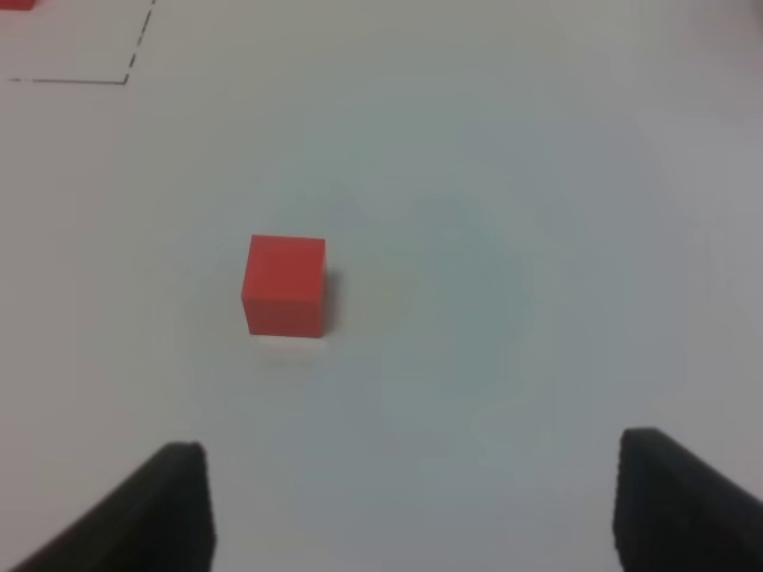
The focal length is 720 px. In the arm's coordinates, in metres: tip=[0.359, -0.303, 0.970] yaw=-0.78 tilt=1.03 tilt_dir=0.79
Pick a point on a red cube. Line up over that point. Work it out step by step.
Red cube: pixel (281, 294)
Going straight down, the gripper lands: below the picture
Gap right in the picture: about -0.054 m
Gap up in the picture: about 0.174 m
Picture right, in the arm's axes = (cos(yaw), sin(yaw)) = (cos(-0.78), sin(-0.78)) = (0.711, -0.703)
Picture up, in the arm's axes = (-sin(yaw), cos(yaw)) = (0.703, 0.711)
Move = gap right * picture right + gap up * picture up = -0.054 * (0.711, -0.703) + 0.174 * (0.703, 0.711) = (0.084, 0.162) m
Target = tip + move = (0.359, -0.303) + (0.084, 0.162) = (0.443, -0.141) m
Distance to move = sqrt(0.084^2 + 0.162^2) = 0.182 m
Already lined up (within 0.02 m)? 0.182 >= 0.02, so no
